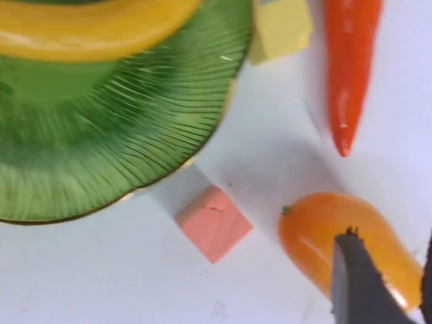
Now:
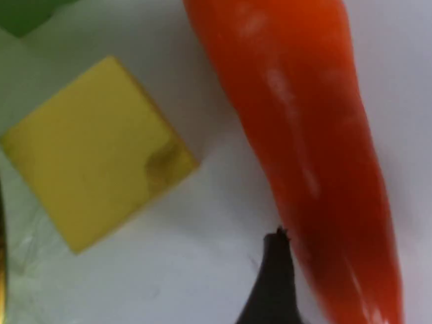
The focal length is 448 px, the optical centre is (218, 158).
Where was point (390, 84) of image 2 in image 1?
[385, 47]
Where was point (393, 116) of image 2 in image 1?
[382, 61]
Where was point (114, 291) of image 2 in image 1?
[244, 99]
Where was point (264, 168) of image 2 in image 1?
[332, 61]
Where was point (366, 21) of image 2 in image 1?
[383, 16]
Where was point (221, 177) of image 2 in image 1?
[304, 64]
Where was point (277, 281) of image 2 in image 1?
on the gripper
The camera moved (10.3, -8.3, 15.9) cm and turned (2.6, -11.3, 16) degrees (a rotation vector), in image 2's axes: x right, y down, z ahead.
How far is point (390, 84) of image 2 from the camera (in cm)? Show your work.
Same point in image 1: (385, 47)
Lens distortion: small
Without the rotation = (385, 47) rotated by (-2.6, 11.3, -16) degrees = (452, 1)
Shift in y = 1 − 84 = -83 px
Pixels from centre = 1 − 158 = -157 px
Depth = (focal length × move down − pixels from centre × move ahead) ÷ shift = (448 × (-8.3) − (-157) × 15.9) ÷ (-83) = (-3718.4 − (-2496.3)) ÷ (-83) = -1222.1 ÷ (-83) = 14.7 cm
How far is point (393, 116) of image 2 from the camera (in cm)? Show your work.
Same point in image 1: (382, 61)
Lens distortion: small
Without the rotation = (382, 61) rotated by (-2.6, 11.3, -16) degrees = (453, 17)
Shift in y = 17 − 116 = -99 px
Pixels from centre = 17 − 158 = -141 px
Depth = (focal length × move down − pixels from centre × move ahead) ÷ shift = (448 × (-8.3) − (-141) × 15.9) ÷ (-99) = (-3718.4 − (-2241.9)) ÷ (-99) = -1476.5 ÷ (-99) = 14.9 cm
